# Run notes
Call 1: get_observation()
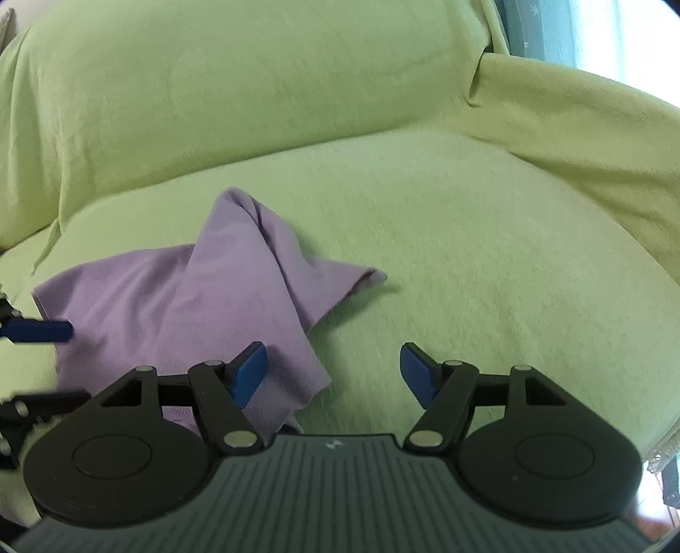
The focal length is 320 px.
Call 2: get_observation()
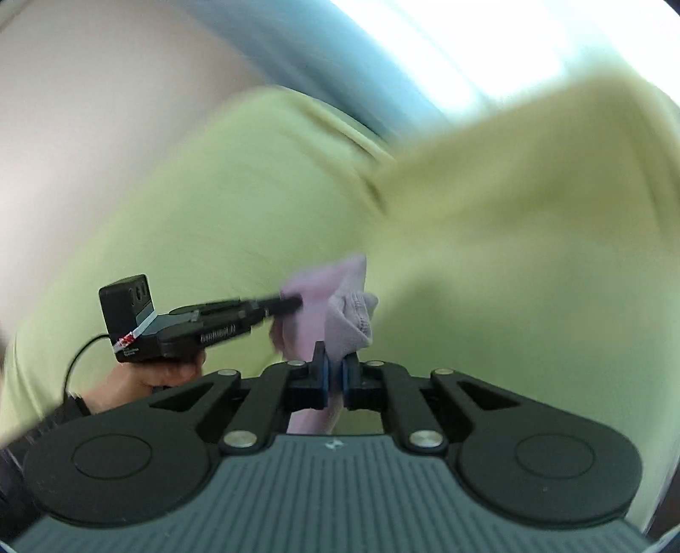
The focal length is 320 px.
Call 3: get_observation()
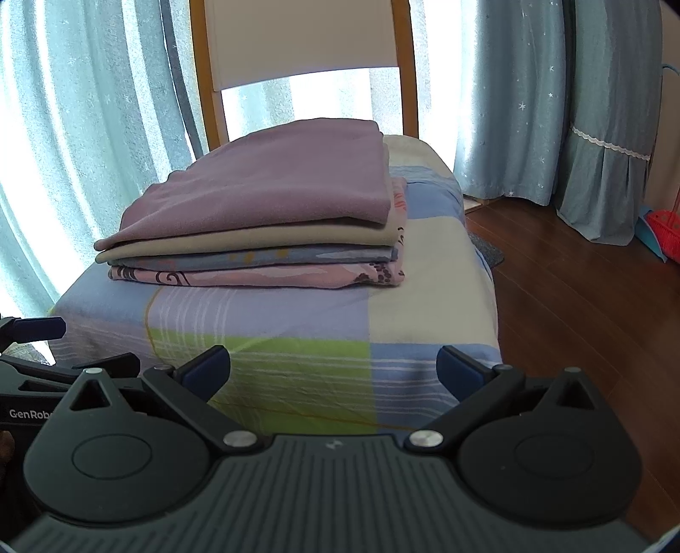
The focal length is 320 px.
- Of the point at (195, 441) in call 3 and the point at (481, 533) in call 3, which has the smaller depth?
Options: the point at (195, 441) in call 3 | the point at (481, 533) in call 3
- the point at (481, 533) in call 3
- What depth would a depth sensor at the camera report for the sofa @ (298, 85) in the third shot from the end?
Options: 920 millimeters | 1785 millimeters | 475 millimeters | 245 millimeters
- 475 millimeters
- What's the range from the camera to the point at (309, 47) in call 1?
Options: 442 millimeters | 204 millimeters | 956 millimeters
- 442 millimeters
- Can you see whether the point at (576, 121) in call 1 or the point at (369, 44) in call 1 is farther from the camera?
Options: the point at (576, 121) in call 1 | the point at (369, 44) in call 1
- the point at (369, 44) in call 1
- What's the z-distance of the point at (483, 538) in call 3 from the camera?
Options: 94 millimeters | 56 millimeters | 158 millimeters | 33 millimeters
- 33 millimeters
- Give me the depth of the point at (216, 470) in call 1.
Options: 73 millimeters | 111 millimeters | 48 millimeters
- 48 millimeters
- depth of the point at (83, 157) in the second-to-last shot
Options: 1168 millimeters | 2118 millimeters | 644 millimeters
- 644 millimeters
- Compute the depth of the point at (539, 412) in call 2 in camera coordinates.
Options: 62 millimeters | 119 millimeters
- 62 millimeters
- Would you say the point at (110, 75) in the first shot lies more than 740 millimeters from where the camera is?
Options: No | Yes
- No
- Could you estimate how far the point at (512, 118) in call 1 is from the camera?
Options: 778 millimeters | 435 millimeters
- 435 millimeters
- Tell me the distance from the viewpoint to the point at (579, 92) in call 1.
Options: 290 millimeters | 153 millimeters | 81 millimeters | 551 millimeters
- 290 millimeters
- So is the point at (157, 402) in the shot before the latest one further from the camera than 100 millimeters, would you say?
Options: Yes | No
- No
